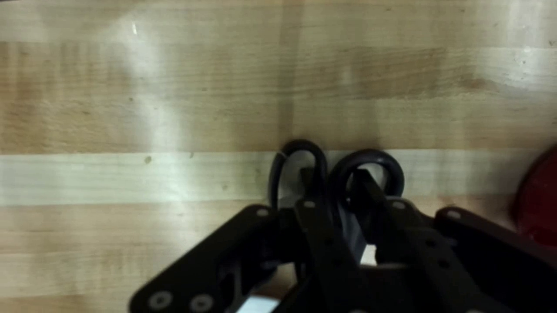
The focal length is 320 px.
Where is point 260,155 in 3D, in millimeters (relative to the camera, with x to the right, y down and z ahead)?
(-10, 0, 167)

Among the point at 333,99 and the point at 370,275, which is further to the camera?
the point at 333,99

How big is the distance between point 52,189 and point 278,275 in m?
0.128

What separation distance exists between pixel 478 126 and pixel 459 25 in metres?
0.054

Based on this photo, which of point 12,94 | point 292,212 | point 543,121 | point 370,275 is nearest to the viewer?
point 370,275

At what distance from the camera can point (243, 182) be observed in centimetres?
17.0

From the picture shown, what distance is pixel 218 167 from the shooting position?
167 millimetres

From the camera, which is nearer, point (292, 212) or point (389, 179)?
point (292, 212)

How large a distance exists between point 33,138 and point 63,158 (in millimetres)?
16

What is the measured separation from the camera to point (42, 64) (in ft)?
0.489

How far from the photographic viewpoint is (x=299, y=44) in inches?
6.17

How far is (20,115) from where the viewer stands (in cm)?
15.3

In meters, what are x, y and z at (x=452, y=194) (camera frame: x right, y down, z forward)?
(0.099, 0.022, 0.181)

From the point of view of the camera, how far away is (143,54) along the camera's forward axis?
0.498 ft

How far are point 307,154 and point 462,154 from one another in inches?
3.40

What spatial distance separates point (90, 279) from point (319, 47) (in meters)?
0.173

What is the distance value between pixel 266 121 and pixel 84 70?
0.090 m

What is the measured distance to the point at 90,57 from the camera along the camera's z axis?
0.150m

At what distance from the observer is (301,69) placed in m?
0.159

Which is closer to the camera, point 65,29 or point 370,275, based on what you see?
point 370,275

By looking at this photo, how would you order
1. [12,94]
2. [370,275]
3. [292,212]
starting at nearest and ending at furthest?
[370,275], [292,212], [12,94]

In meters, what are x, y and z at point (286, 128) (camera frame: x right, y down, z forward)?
(0.004, -0.014, 0.165)

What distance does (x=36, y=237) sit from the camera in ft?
0.546
